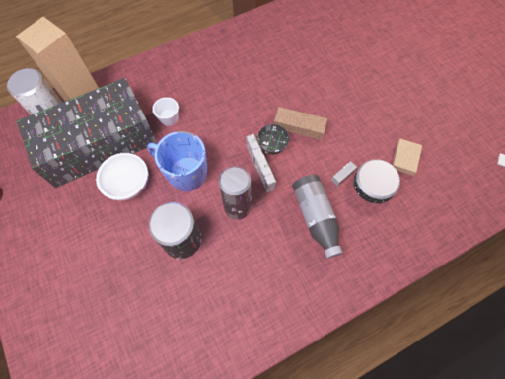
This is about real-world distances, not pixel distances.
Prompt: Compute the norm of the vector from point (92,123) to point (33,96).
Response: 5 inches

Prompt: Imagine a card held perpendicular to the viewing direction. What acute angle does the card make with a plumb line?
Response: 67°

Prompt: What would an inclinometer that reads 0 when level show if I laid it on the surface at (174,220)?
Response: 0°

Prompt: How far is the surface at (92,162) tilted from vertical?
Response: 0°

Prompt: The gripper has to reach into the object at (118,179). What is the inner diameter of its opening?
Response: 4 inches

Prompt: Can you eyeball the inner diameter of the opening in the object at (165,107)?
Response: 2 inches

